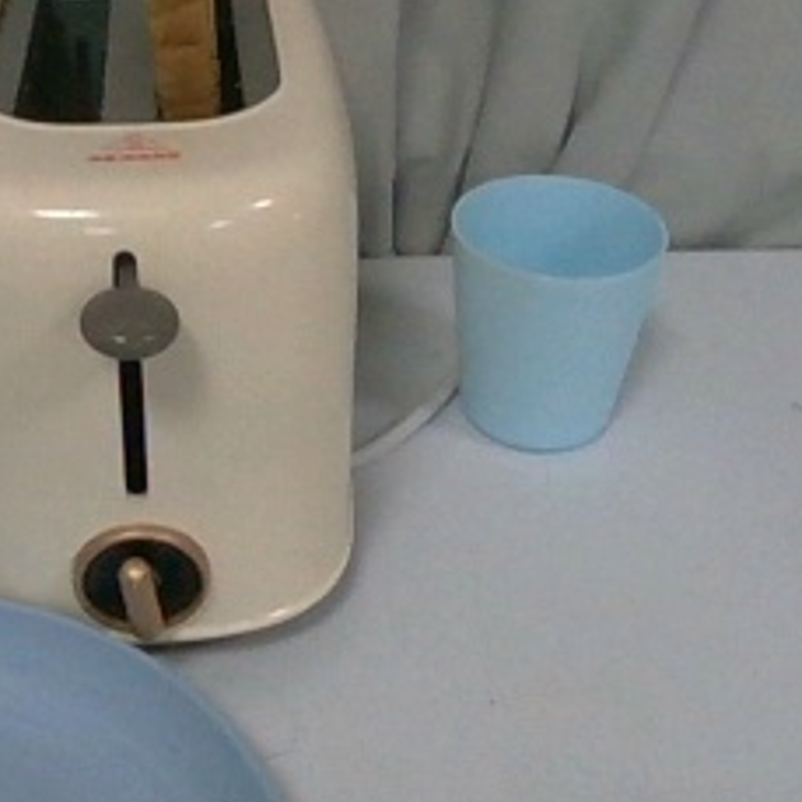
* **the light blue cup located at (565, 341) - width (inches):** 2.5
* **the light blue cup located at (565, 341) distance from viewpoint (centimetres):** 48.7
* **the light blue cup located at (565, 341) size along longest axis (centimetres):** 10.3
